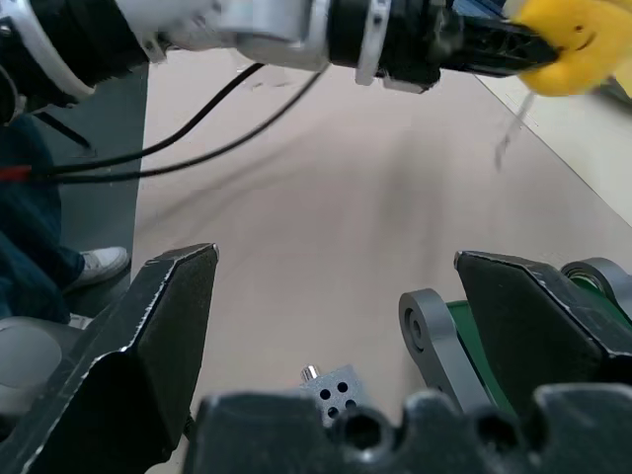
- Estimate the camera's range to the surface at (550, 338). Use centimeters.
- 6.7 cm
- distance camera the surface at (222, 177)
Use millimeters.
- 337 mm
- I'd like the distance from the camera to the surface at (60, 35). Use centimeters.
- 20.6 cm
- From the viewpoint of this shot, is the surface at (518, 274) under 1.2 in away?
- No
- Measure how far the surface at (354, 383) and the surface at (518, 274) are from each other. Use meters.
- 0.149 m
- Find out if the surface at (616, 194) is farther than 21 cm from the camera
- Yes
